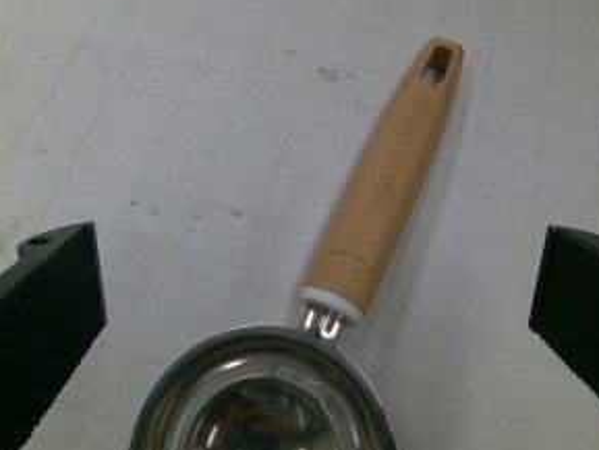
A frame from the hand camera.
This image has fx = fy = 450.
Width-wise, the handle comes in at 2.2 centimeters.
